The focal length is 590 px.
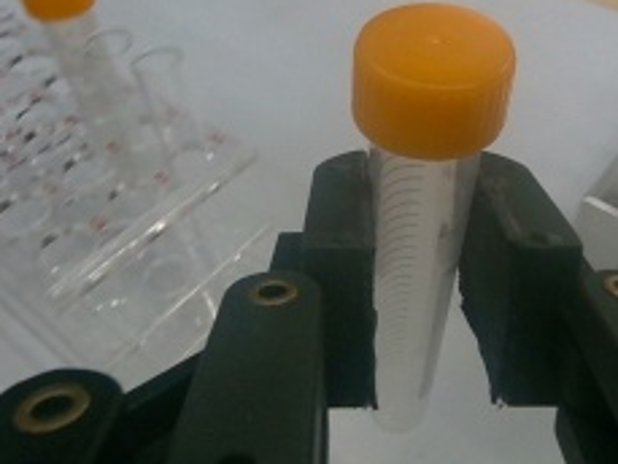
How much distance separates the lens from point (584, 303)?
7.0 cm

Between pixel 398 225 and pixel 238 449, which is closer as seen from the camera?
pixel 238 449

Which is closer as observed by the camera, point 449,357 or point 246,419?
point 246,419

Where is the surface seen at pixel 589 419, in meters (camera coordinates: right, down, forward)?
(0.035, 0.024, 0.071)

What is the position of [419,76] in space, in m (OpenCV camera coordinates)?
(0.012, -0.016, 0.061)

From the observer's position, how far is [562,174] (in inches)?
10.85

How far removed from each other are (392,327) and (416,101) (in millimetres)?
50

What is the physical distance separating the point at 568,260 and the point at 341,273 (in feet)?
0.096

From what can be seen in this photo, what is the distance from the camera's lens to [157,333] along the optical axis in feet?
0.770

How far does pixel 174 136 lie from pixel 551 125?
199 mm

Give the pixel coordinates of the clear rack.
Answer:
(41, 174)

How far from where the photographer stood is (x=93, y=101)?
211mm

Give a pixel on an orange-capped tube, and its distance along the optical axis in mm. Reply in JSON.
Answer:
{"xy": [425, 179], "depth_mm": 72}

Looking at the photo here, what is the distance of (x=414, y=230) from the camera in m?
0.081

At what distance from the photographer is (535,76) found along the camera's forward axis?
327 millimetres

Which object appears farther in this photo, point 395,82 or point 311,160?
point 311,160

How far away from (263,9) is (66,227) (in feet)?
0.854

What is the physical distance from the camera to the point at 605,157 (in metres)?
0.281

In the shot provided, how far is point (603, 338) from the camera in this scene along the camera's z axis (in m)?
0.063
